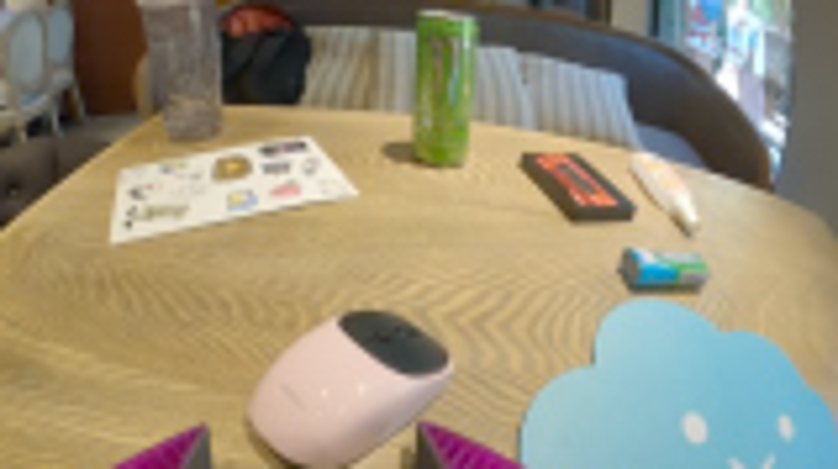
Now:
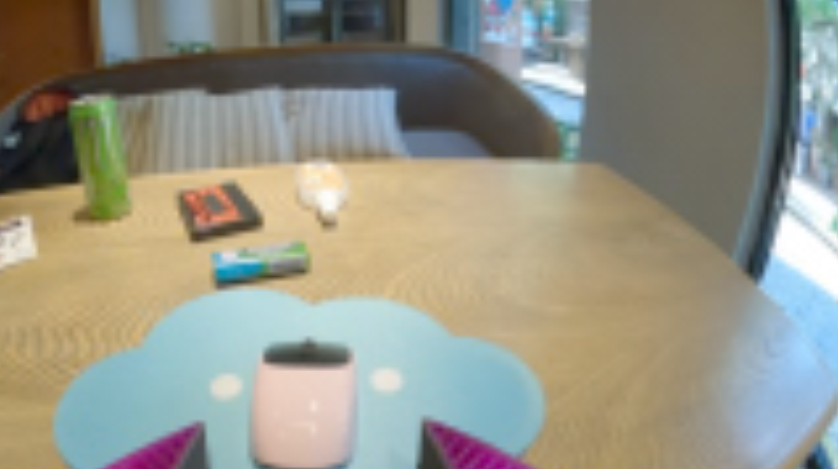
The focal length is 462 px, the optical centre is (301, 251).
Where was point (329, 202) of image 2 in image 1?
[688, 208]
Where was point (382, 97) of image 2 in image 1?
[614, 82]
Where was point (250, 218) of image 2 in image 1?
[624, 206]
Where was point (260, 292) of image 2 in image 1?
[676, 306]
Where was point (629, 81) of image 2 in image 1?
[826, 134]
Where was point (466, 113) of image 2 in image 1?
[686, 119]
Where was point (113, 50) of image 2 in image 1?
out of view
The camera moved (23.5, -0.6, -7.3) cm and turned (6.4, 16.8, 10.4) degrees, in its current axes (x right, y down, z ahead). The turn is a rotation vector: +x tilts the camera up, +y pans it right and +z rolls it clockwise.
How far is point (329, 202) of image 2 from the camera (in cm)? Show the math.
Match in image 1: (688, 208)
Lens distortion: too large to triangulate
Estimated depth ≈ 51.2 cm
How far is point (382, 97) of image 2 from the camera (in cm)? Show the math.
Match in image 1: (614, 82)
Lens distortion: too large to triangulate
Estimated depth ≈ 143.6 cm
